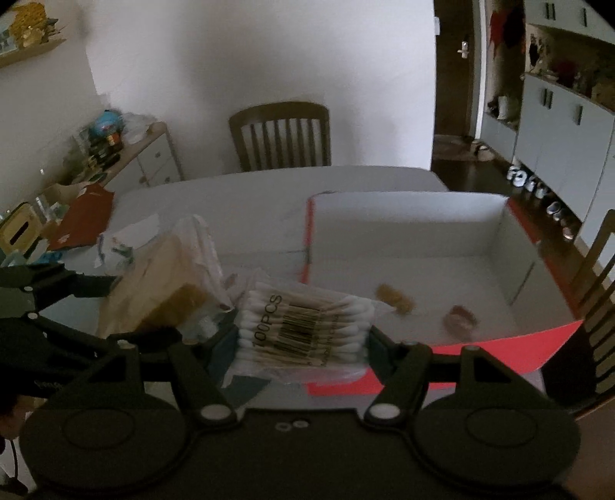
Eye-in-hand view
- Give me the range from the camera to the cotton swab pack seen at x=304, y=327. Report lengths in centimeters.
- Around 13.5 cm
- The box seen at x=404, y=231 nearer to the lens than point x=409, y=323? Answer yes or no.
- No
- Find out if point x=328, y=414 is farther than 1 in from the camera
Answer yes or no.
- Yes
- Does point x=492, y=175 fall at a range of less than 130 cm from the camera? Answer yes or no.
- No
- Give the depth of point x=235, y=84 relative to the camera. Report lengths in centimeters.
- Around 105.6 cm
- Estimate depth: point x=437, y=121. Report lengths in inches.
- Around 98.2 in
